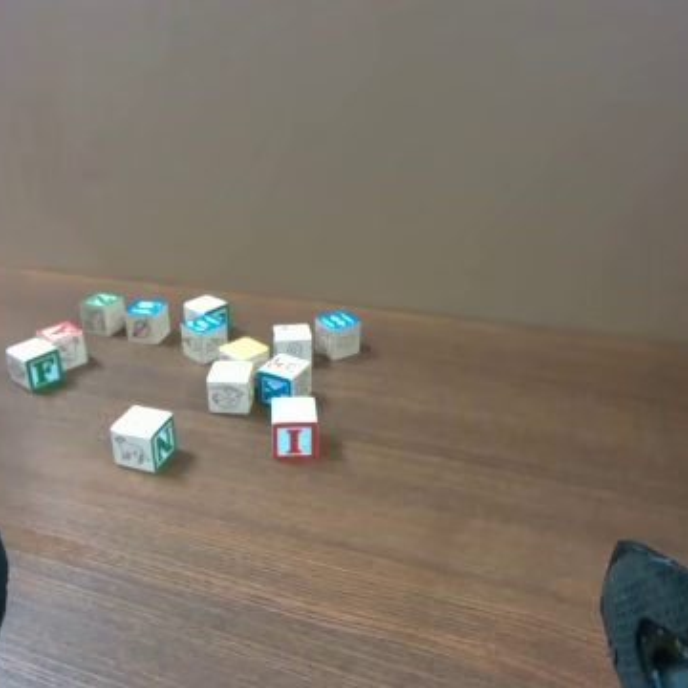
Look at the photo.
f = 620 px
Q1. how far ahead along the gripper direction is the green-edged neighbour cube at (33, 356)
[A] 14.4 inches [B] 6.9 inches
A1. [A]

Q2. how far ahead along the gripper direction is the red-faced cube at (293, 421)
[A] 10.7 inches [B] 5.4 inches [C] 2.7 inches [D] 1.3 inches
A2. [A]

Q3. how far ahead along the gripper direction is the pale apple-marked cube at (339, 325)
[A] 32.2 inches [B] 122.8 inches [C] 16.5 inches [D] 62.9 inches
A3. [C]

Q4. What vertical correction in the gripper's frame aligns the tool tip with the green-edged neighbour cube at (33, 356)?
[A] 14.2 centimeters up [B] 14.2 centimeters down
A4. [B]

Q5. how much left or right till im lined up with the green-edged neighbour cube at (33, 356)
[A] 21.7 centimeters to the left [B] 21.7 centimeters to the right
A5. [A]

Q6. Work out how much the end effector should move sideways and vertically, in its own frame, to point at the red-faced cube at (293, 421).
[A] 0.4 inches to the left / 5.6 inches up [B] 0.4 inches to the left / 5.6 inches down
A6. [B]

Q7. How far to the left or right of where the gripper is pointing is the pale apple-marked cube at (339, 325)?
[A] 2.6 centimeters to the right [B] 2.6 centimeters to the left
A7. [A]

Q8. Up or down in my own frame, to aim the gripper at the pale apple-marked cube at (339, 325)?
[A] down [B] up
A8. [A]

